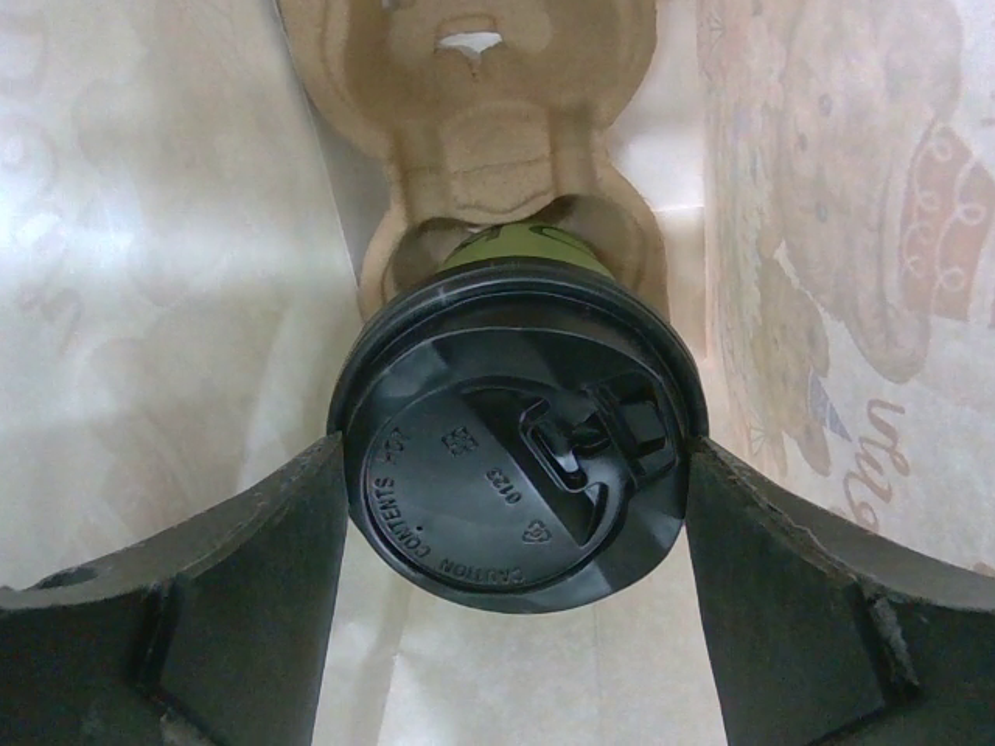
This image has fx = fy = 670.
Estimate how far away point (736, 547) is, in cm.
11.1
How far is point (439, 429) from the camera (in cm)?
13.7
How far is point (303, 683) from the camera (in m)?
0.111
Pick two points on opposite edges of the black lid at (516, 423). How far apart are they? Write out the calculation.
Real size ≈ 7.9 cm
Endpoints: (469, 605), (559, 263)
Apparent size = √((559 - 469)² + (605 - 263)²) = 354 px
